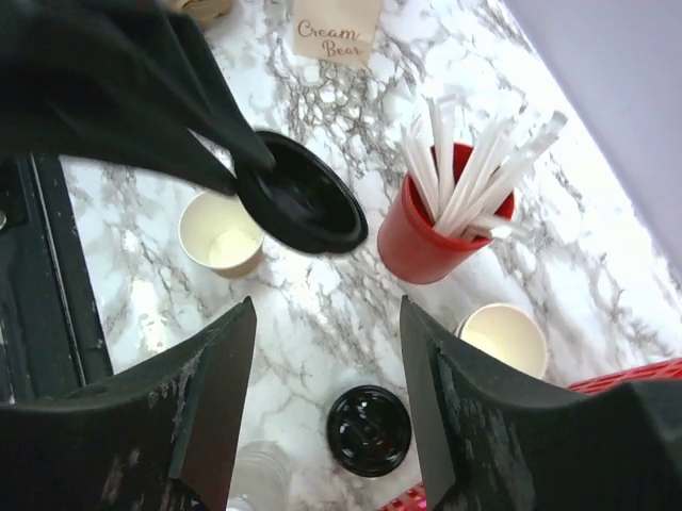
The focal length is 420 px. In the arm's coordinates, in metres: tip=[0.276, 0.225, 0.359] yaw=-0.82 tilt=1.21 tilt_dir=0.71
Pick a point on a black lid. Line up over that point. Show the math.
Black lid: at (368, 421)
Spot straight below the gripper: (307, 377)
Error right in the image ≈ 0.065 m
Error up in the image ≈ -0.047 m
Image right, in the arm's axes = (cos(yaw), sin(yaw)) = (cos(-0.82), sin(-0.82)) = (0.682, -0.731)
Image up, in the arm's axes = (-sin(yaw), cos(yaw)) = (0.731, 0.682)
Move = error right * image right + error up * image up = 0.065 * (0.682, -0.731) + (-0.047) * (0.731, 0.682) = (0.010, -0.080) m
Goal = tip + move = (0.276, 0.225) + (0.010, -0.080) = (0.286, 0.145) m
Length of the move = sqrt(0.010^2 + (-0.080)^2) = 0.081 m
Lined up to begin with (within 0.02 m)? 0.081 >= 0.02, so no
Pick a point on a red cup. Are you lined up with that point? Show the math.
Red cup: at (418, 254)
Spot straight below the gripper: (307, 377)
Error right in the image ≈ 0.111 m
Error up in the image ≈ 0.116 m
Image right, in the arm's axes = (cos(yaw), sin(yaw)) = (cos(-0.82), sin(-0.82)) = (0.682, -0.731)
Image up, in the arm's axes = (-sin(yaw), cos(yaw)) = (0.731, 0.682)
Move = error right * image right + error up * image up = 0.111 * (0.682, -0.731) + 0.116 * (0.731, 0.682) = (0.160, -0.002) m
Goal = tip + move = (0.276, 0.225) + (0.160, -0.002) = (0.436, 0.223) m
Length of the move = sqrt(0.160^2 + (-0.002)^2) = 0.160 m
Lined up (within 0.02 m)? 0.160 >= 0.02, so no
